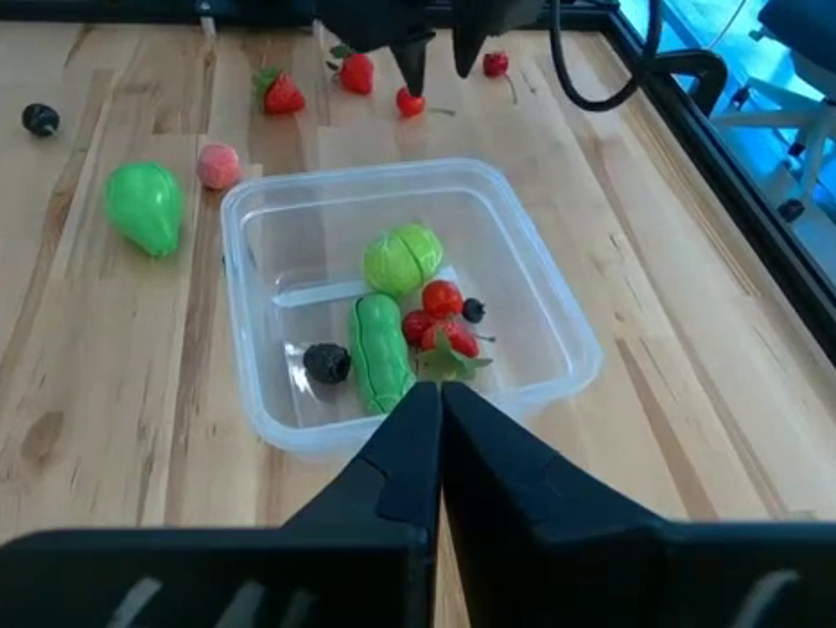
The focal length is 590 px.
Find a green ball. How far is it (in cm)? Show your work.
Location: (402, 261)
Endpoints: (369, 287), (433, 232)
Apparent span = √((433 − 369)² + (287 − 232)²) = 84 px
Real span ≈ 5.3 cm
Distance from the camera = focal length × real span ÷ apparent span = 590 × 5.3 ÷ 84 = 37.2 cm
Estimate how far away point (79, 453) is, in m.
0.299
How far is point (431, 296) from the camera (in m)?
0.357
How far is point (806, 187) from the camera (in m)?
1.965
